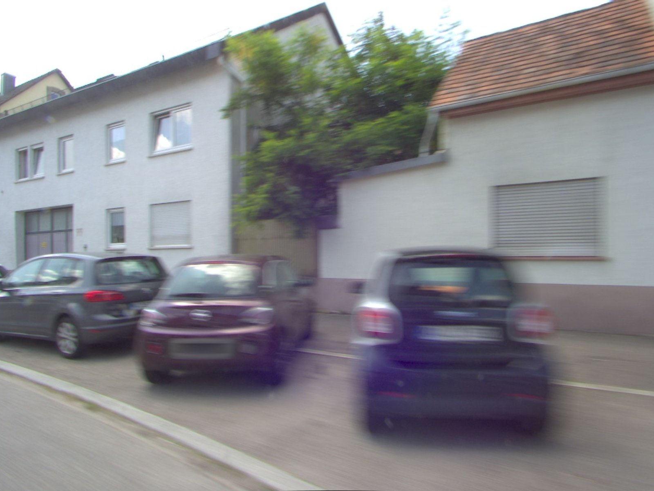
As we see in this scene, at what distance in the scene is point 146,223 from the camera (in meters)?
13.4

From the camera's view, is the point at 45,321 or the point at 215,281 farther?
the point at 45,321

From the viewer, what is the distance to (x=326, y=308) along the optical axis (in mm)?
9815

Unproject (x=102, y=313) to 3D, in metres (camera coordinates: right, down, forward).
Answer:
(-3.27, 0.95, 5.86)

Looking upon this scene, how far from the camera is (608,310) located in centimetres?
690

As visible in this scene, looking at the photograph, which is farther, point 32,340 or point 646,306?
point 32,340

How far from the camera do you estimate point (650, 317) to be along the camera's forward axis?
260 inches

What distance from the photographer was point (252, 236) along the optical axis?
449 inches

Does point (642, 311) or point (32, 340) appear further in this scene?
point (32, 340)

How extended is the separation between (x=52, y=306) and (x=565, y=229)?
8815 mm

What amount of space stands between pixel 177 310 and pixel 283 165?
18.6 ft

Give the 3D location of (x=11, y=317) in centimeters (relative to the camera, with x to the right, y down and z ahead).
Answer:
(-530, 117, 677)

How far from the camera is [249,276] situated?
4.64 meters

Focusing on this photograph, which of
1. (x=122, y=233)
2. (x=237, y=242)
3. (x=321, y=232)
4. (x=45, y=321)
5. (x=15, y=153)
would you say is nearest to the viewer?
(x=45, y=321)

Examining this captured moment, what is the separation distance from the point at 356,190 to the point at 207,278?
489cm

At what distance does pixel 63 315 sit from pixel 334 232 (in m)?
5.70

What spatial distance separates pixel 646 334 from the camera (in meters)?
6.62

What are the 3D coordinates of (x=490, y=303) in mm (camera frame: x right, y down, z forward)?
(1235, 420, 3016)

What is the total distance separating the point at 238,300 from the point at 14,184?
1877 centimetres

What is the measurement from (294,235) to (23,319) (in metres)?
5.28

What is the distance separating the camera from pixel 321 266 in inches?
392

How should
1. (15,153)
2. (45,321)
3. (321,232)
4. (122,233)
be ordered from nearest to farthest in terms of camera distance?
(45,321) < (321,232) < (122,233) < (15,153)

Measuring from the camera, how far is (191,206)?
40.6ft
